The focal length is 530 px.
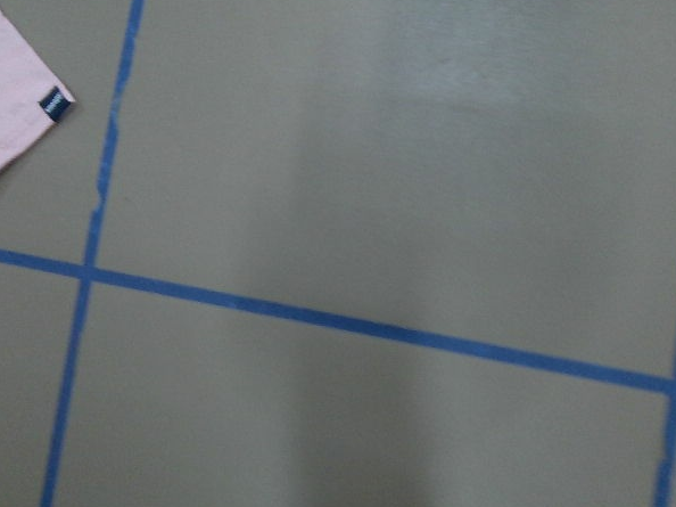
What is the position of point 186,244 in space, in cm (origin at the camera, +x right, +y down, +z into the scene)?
(-10.8, -0.6, 37.7)

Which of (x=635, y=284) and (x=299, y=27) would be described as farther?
(x=299, y=27)

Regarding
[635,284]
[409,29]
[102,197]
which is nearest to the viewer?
[635,284]

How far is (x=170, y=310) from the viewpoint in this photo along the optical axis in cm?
37.7

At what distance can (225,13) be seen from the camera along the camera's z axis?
0.382 meters

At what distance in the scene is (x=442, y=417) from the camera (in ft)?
1.135

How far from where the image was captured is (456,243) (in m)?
0.349

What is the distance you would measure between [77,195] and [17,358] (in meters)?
0.129

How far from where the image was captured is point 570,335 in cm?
33.6

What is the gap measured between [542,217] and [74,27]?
1.207 feet

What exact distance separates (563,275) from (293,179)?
191 mm

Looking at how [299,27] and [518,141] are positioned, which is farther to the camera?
[299,27]

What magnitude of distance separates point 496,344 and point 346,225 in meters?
0.127

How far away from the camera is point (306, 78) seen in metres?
0.370

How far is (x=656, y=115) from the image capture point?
0.334 metres

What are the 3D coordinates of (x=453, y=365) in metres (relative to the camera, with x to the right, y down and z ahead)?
(0.076, 0.074, 0.346)

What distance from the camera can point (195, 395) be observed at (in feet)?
1.218

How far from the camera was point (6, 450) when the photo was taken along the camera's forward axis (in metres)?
0.389

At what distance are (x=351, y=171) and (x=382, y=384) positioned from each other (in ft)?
0.479

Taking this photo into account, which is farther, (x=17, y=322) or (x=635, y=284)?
(x=17, y=322)

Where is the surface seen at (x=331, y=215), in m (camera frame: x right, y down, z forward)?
(-0.004, -0.026, 0.362)

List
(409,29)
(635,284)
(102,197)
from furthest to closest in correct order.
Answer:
1. (102,197)
2. (409,29)
3. (635,284)

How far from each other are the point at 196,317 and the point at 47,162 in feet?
0.542
